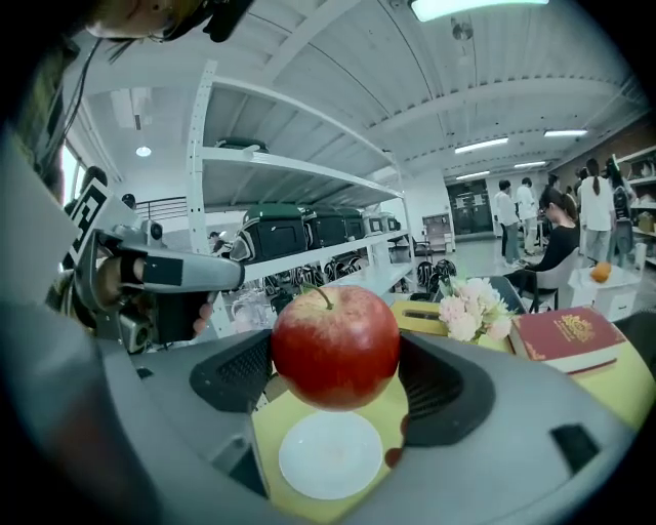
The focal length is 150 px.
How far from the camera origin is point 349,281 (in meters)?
1.565

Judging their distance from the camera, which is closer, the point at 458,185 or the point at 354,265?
the point at 354,265

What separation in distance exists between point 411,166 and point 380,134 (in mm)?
2486

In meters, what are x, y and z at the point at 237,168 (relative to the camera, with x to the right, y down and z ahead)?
(-0.373, -0.354, 0.505)

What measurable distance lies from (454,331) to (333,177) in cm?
86.8

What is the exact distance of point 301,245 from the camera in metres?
0.721

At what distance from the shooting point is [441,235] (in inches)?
174.31

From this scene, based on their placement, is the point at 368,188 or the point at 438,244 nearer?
the point at 368,188

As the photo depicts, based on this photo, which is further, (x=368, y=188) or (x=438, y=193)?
(x=438, y=193)

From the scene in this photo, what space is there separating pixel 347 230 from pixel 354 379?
3.410 ft

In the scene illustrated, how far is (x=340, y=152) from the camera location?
1285mm

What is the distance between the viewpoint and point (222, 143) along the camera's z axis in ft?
1.775

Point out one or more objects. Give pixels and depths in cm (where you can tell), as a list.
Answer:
- yellow-green table (615,385)
- apple (334,346): 6.5 cm
- bare plate (330,455)

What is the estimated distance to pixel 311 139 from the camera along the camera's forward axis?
1.024m

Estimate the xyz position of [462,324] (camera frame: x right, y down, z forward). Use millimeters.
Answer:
(196, 99, 180)

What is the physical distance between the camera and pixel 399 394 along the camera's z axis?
225mm

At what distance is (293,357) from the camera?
0.226ft

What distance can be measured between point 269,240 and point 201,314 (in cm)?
51.3
